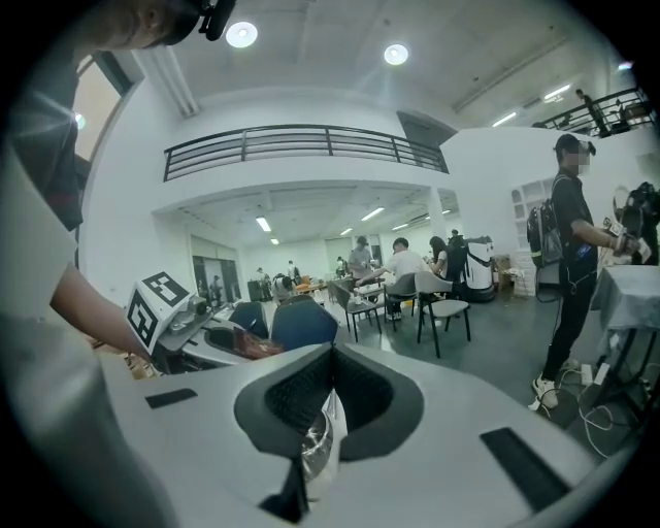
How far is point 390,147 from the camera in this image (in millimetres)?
2938

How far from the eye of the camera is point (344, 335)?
222.0 cm

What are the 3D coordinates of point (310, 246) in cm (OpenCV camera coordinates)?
(-80.3, -65.8, 584.6)

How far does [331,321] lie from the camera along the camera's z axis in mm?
1085

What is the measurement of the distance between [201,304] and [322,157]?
2.86 meters

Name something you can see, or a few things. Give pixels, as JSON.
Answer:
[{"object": "kettle", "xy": [311, 447]}]

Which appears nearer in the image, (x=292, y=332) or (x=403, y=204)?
(x=292, y=332)

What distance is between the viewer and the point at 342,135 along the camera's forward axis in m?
2.62

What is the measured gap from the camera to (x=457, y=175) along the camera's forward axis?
3066mm

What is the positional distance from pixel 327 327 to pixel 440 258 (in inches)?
75.43

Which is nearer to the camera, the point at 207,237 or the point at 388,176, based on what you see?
the point at 388,176

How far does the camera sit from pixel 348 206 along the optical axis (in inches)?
164.60

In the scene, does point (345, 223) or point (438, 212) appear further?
point (345, 223)

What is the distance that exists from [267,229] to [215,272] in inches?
87.22

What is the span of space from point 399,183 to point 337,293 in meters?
2.50

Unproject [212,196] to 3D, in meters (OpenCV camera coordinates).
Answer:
(-1.932, -1.102, 2.046)

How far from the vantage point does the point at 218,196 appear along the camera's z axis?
2.11m

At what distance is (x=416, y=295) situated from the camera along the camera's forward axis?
2.00 meters
